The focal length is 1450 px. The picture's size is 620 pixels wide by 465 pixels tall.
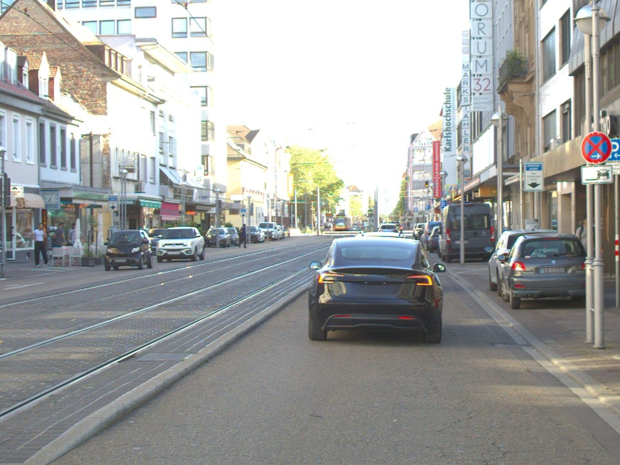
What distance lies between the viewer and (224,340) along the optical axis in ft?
64.0

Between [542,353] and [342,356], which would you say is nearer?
[342,356]

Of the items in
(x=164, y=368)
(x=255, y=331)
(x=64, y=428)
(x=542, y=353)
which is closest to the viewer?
(x=64, y=428)

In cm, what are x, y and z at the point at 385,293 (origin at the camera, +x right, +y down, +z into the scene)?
(98, 79, 1885)

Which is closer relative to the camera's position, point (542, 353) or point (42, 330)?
point (542, 353)

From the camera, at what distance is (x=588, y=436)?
1145cm

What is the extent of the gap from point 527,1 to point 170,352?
186 ft

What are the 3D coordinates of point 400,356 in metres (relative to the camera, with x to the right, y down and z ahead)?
(1.14, 1.56, 18.33)

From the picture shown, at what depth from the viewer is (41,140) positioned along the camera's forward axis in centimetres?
6813

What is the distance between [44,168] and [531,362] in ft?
172

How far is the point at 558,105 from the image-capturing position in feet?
191

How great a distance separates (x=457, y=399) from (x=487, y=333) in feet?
29.9

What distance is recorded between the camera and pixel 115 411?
1161 centimetres

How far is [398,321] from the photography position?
61.4 feet

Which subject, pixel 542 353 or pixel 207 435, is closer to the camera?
pixel 207 435

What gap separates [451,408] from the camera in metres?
12.9

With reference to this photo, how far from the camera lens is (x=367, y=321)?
18.8m

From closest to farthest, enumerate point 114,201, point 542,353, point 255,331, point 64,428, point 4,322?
point 64,428 → point 542,353 → point 255,331 → point 4,322 → point 114,201

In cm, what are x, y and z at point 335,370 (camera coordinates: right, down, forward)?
(29, 155, 1637)

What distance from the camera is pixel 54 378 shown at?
14625 millimetres

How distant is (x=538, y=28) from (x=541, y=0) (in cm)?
121

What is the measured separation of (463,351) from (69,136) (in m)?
56.0

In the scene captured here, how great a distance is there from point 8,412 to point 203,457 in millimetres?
2852
